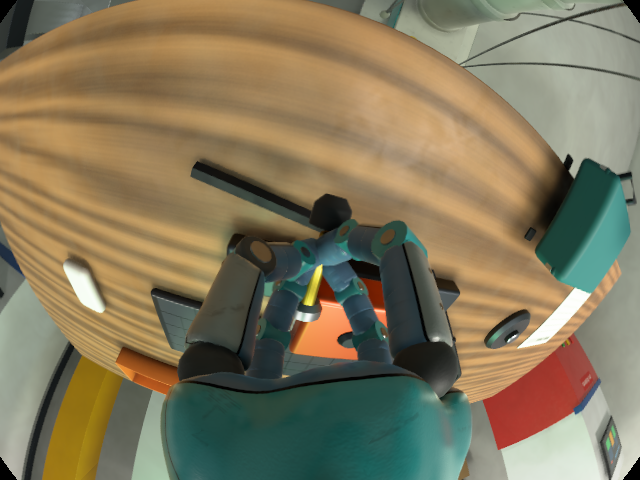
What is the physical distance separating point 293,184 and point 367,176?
2.37 inches

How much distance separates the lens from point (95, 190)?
6.61 inches

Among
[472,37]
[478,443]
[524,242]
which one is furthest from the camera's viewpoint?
[478,443]

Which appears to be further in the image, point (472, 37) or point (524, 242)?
point (472, 37)

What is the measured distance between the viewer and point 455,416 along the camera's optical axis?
0.035 metres

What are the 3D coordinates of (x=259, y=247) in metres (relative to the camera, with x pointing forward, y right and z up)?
(0.077, -0.020, -0.003)

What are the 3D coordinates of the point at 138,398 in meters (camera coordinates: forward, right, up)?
(1.863, -2.362, -2.062)

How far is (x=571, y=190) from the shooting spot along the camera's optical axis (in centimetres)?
14.4

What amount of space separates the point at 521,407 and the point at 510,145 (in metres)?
2.199

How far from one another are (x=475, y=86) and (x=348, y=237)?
0.577 ft

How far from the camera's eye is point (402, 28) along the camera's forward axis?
1.518 feet

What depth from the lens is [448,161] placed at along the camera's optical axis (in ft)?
0.565

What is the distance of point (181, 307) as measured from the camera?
0.250 meters

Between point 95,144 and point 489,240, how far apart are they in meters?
0.441

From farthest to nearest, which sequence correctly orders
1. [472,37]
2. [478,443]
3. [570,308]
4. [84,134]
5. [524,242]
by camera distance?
[478,443], [472,37], [570,308], [524,242], [84,134]

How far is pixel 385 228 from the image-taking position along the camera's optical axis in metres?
0.078

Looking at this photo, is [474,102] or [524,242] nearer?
[474,102]

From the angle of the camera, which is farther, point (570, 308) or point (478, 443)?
point (478, 443)

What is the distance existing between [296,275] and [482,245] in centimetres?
23.8

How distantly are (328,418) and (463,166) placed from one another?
0.216 meters

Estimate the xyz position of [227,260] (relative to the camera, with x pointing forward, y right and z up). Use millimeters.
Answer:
(69, -29, -6)

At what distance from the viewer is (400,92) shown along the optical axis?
0.142 metres

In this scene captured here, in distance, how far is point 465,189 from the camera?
18.7 centimetres
